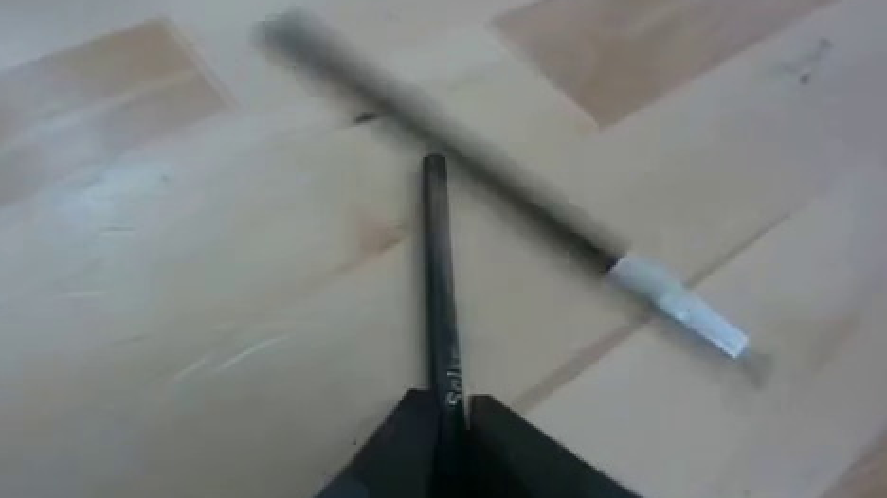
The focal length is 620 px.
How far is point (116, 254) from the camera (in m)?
0.098
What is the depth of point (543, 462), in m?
0.075
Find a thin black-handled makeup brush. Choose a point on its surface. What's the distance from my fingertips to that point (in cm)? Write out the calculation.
Where the fingertips would meet: at (448, 407), depth ≈ 10.9 cm
Thin black-handled makeup brush: at (300, 36), depth ≈ 12.1 cm
Forward = object depth − fingertip depth = 12.1 − 10.9 = 1.2 cm
Right of the fingertips ≈ -2.8 cm
Down from the fingertips ≈ -7.1 cm
Straight-line distance = √(forward² + right² + down²) = √(1.2² + (-2.8)² + (-7.1)²) = 7.7 cm
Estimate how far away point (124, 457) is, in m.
0.085
